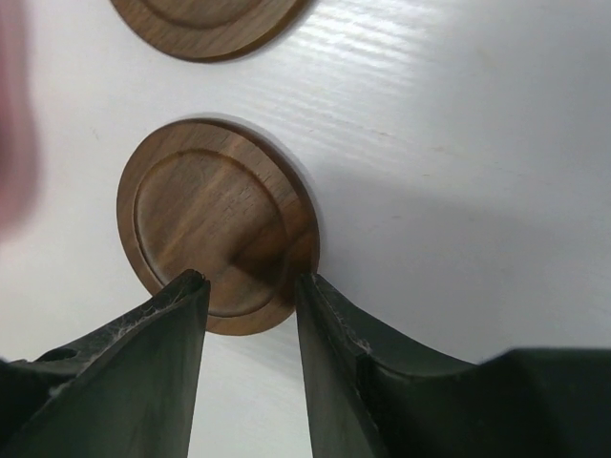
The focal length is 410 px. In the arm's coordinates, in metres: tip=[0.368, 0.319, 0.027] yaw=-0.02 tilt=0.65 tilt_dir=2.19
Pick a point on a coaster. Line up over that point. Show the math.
Coaster: pixel (218, 224)
Spot straight below the gripper: (261, 267)
Error right in the image ≈ -0.017 m
Error up in the image ≈ 0.015 m
Image right, in the arm's axes = (cos(yaw), sin(yaw)) = (cos(-0.02), sin(-0.02)) = (1.000, -0.020)
Image up, in the arm's axes = (-sin(yaw), cos(yaw)) = (0.020, 1.000)
Move = error right * image right + error up * image up = -0.017 * (1.000, -0.020) + 0.015 * (0.020, 1.000) = (-0.017, 0.015) m
Goal = tip + move = (0.368, 0.319) + (-0.017, 0.015) = (0.351, 0.334) m
Distance to move = sqrt((-0.017)^2 + 0.015^2) = 0.023 m
Lined up to begin with (within 0.02 m)? 0.023 >= 0.02, so no
